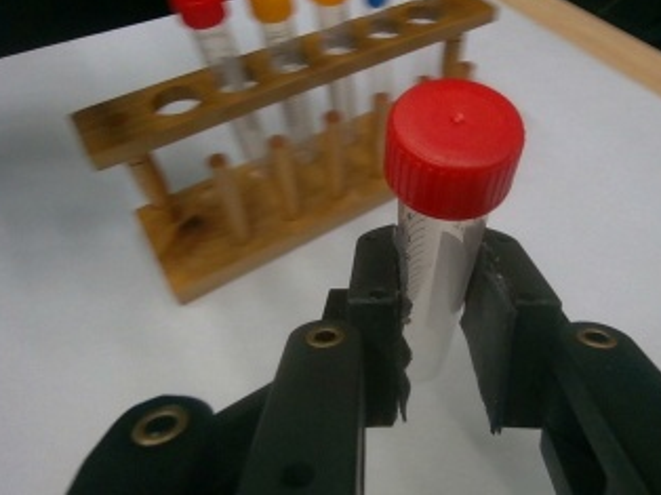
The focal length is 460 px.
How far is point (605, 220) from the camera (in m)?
0.290
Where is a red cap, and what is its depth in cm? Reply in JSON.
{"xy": [455, 133], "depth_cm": 6.1}
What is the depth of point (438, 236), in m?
0.074
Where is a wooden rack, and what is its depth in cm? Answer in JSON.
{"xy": [201, 245], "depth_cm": 25.2}
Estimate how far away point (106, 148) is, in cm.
19.5
